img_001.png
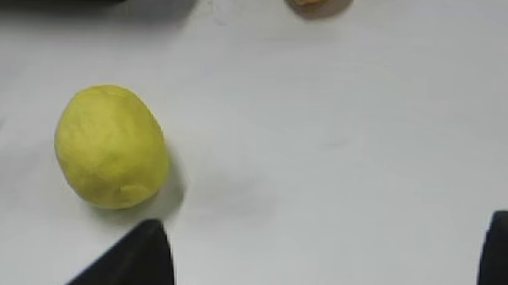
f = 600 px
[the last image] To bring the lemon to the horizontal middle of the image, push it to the right.
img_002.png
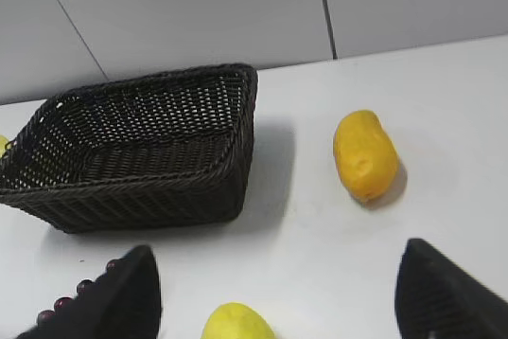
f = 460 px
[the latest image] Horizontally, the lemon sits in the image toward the right.
